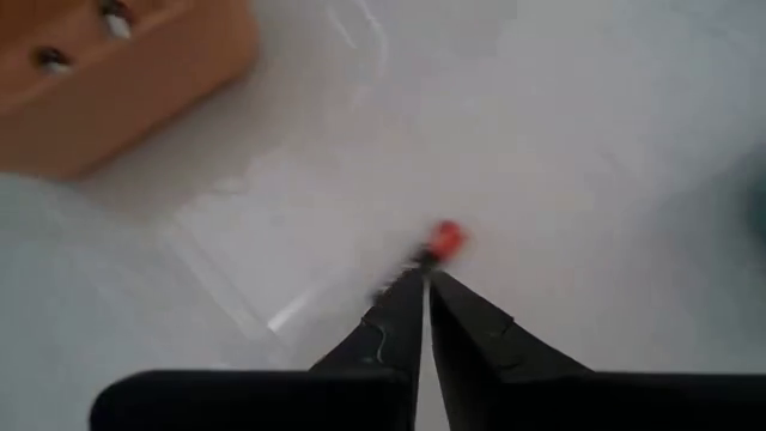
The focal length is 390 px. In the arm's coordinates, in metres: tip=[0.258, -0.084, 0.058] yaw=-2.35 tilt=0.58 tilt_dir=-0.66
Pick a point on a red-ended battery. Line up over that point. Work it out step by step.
Red-ended battery: at (437, 244)
Where the gripper would land: (422, 291)
Offset right in the image ~ 0.007 m
Offset up in the image ~ 0.020 m
Image right, in the arm's axes = (cos(yaw), sin(yaw)) = (cos(-2.35), sin(-2.35)) = (-0.703, -0.711)
Image up, in the arm's axes = (-sin(yaw), cos(yaw)) = (0.711, -0.703)
Move = offset right * image right + offset up * image up = 0.007 * (-0.703, -0.711) + 0.020 * (0.711, -0.703) = (0.009, -0.019) m
Target = tip + move = (0.258, -0.084) + (0.009, -0.019) = (0.267, -0.103) m
Distance to move = sqrt(0.009**2 + (-0.019)**2) = 0.021 m
Lined up to begin with (within 0.02 m)? 0.021 >= 0.02, so no
